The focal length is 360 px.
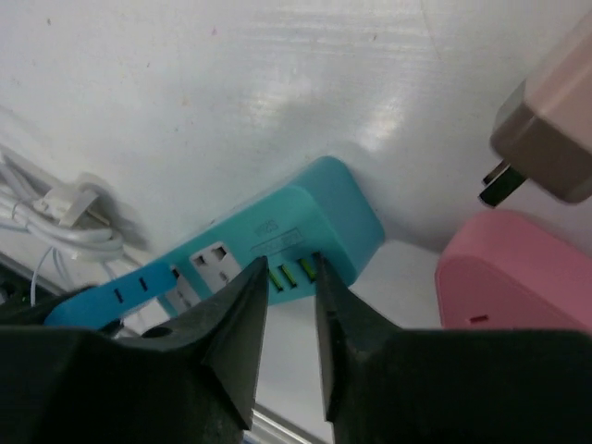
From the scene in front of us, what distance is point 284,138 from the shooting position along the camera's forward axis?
0.165 metres

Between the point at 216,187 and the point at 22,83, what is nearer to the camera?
the point at 216,187

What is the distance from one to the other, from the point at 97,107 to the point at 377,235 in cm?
18.9

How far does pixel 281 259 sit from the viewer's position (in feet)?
0.517

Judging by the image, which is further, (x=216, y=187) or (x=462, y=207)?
(x=216, y=187)

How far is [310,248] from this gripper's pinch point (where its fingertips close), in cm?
1.1

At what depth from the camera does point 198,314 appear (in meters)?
0.087

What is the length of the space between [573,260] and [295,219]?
0.095 m

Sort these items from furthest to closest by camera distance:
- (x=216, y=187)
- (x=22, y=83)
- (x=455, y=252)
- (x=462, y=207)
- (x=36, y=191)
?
(x=36, y=191) > (x=22, y=83) > (x=216, y=187) > (x=462, y=207) > (x=455, y=252)

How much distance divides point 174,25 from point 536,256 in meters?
0.175

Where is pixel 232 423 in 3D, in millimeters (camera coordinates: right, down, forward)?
(-17, 47, 84)

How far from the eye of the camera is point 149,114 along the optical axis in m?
0.202

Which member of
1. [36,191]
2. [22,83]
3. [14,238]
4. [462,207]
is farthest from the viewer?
[14,238]

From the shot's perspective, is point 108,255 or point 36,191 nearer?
point 108,255

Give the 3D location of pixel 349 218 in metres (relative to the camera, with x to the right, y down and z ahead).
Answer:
(0.018, -0.001, 0.146)

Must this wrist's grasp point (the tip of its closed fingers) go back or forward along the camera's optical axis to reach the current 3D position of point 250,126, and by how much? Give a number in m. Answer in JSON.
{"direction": "forward", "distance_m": 0.022}

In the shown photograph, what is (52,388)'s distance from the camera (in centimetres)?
3.1

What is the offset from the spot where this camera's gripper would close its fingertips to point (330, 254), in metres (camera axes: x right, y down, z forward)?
(0.016, -0.005, -0.007)

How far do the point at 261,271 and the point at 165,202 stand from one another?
0.132 m

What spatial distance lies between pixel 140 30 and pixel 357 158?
12.5 cm

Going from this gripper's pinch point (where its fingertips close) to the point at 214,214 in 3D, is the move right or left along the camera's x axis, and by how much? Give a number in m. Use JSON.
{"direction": "left", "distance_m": 0.048}

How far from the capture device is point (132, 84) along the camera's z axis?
198mm

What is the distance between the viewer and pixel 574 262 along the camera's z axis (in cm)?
11.5

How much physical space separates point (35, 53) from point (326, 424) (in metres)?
0.321

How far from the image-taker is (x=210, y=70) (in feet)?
0.549

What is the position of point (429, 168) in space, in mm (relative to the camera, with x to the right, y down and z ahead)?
(48, -20, 138)

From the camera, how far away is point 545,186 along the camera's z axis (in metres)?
0.086
